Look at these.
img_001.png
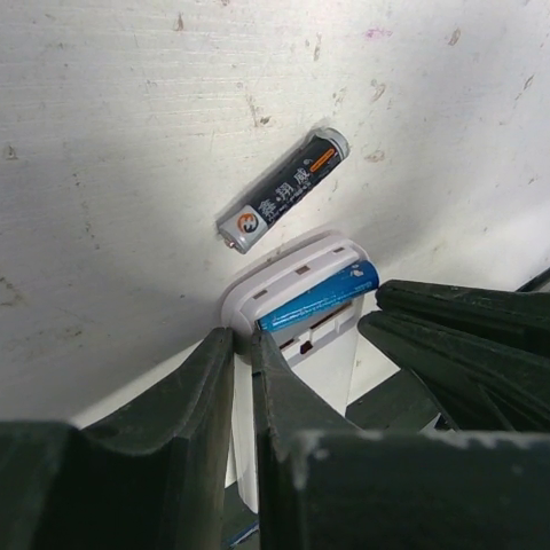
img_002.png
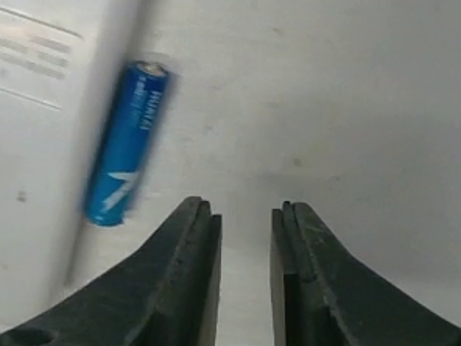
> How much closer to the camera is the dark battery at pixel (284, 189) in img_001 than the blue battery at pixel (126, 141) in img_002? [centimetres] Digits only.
3.4
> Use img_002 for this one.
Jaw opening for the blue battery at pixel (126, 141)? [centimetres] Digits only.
1.2
